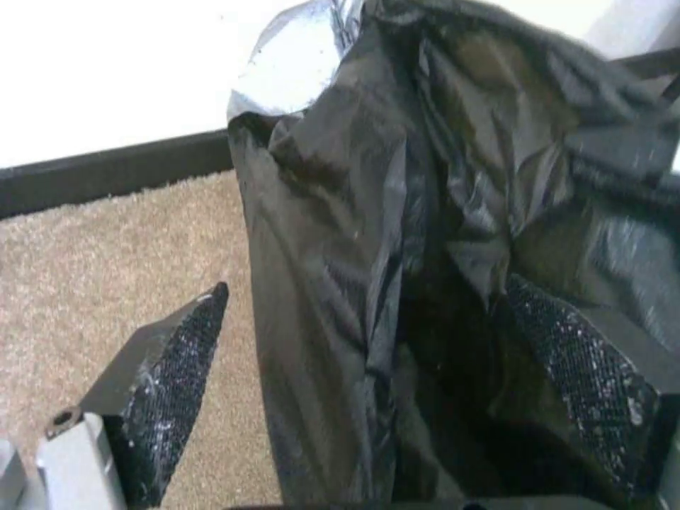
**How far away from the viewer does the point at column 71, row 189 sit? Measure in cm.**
about 40.2 centimeters

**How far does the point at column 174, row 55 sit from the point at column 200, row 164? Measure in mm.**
about 112 millimeters

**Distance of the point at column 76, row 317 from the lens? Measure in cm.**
about 36.7 centimeters

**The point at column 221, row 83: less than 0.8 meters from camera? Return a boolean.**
true

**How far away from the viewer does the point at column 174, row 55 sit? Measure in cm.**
about 36.4 centimeters

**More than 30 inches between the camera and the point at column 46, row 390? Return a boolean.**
false

